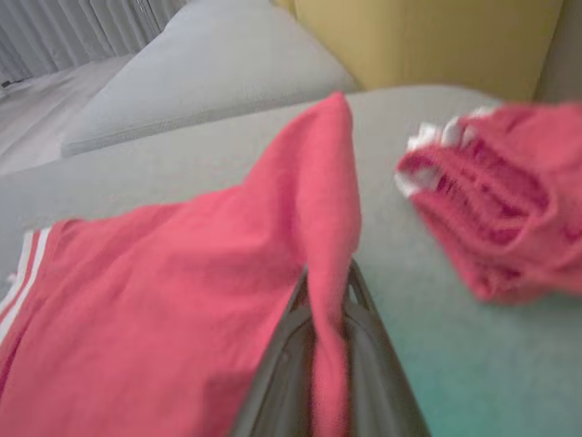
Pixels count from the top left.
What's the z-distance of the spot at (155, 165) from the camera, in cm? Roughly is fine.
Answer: Approx. 29 cm.
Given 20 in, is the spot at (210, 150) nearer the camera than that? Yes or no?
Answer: Yes.
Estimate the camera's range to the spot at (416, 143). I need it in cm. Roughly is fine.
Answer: Approx. 22 cm.
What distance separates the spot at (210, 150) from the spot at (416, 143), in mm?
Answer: Approx. 190 mm.
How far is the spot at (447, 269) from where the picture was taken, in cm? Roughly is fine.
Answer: Approx. 15 cm.
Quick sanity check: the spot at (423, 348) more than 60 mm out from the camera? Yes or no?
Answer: Yes.
